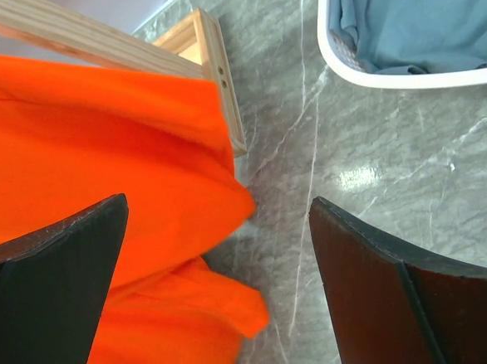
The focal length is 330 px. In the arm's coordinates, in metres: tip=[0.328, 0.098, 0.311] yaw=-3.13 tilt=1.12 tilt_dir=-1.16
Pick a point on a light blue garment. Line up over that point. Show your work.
Light blue garment: pixel (410, 19)
Where the gripper would land: (386, 198)
Error right in the picture ~ 0.043 m
Error up in the picture ~ 0.185 m
Picture right, in the arm's axes = (cos(yaw), sin(yaw)) = (cos(-3.13), sin(-3.13)) = (-1.000, -0.012)
Picture up, in the arm's axes = (-sin(yaw), cos(yaw)) = (0.012, -1.000)
Move = error right * picture right + error up * picture up = 0.043 * (-1.000, -0.012) + 0.185 * (0.012, -1.000) = (-0.041, -0.186) m
Target = tip + move = (0.328, 0.098) + (-0.041, -0.186) = (0.287, -0.088) m
Distance to move = sqrt((-0.041)**2 + (-0.186)**2) = 0.190 m
Lined up to begin with (within 0.02 m)? 0.190 >= 0.02, so no
